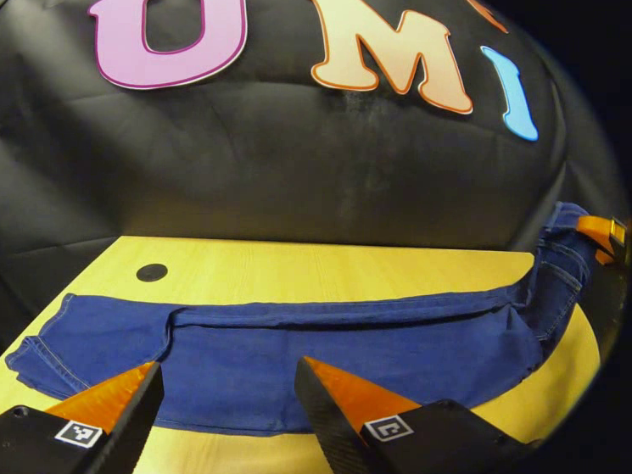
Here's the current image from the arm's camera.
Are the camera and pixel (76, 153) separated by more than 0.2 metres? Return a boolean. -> True
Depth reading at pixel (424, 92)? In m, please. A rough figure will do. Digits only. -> 0.40
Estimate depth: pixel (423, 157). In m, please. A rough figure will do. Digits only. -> 0.46
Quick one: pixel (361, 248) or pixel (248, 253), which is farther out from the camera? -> pixel (361, 248)
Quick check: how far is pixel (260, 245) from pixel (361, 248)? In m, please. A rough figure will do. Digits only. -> 0.20
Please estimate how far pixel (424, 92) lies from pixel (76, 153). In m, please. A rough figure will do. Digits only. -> 0.64
